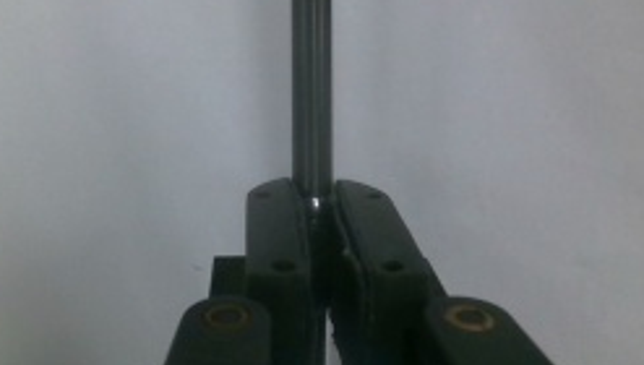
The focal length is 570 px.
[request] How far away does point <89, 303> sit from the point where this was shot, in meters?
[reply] About 0.129 m
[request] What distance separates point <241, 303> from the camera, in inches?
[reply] About 2.8 in
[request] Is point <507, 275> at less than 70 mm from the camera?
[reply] Nope
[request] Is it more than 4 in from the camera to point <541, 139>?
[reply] Yep
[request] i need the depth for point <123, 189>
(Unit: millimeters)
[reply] About 133 mm
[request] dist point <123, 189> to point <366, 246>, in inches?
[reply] About 3.0 in
